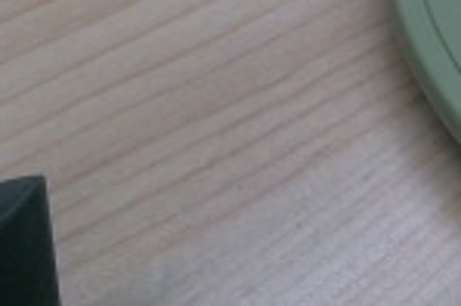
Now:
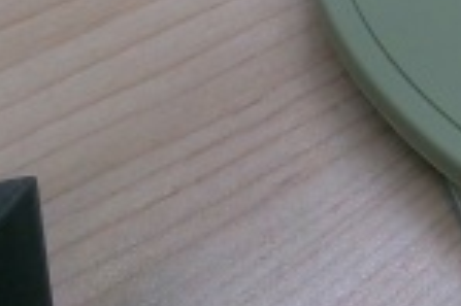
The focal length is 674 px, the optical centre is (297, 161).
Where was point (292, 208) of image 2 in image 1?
[325, 178]
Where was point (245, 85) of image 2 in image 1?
[274, 62]
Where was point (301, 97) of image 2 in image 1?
[328, 73]
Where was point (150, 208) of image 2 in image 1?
[187, 179]
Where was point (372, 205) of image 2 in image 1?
[401, 175]
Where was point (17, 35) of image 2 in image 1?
[47, 15]
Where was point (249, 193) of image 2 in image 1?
[282, 164]
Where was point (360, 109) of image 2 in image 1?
[385, 85]
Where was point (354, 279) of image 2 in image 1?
[387, 244]
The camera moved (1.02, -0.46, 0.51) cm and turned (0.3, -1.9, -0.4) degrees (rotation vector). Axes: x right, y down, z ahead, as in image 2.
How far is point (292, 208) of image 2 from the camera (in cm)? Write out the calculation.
In image 1: (325, 178)
Lens distortion: small
Without the rotation = (325, 178) rotated by (-0.3, 1.9, 0.4) degrees = (347, 182)
Disparity in x = 347 - 292 = 55 px
Pixels from centre = 347 - 297 = 50 px
Depth = (focal length · move right - pixels from centre · move ahead) / disparity = (674 · 1.02 - 50 · 0.51) / 55 = (687.48 - 25.5) / 55 = 661.98 / 55 = 12.0 cm
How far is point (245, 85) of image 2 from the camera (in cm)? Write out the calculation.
In image 1: (274, 62)
Lens distortion: small
Without the rotation = (274, 62) rotated by (-0.3, 1.9, 0.4) degrees = (297, 66)
Disparity in x = 297 - 245 = 52 px
Pixels from centre = 297 - 297 = 0 px
Depth = (focal length · move right - pixels from centre · move ahead) / disparity = (674 · 1.02 - 0 · 0.51) / 52 = (687.48 - 0) / 52 = 687.48 / 52 = 13.2 cm
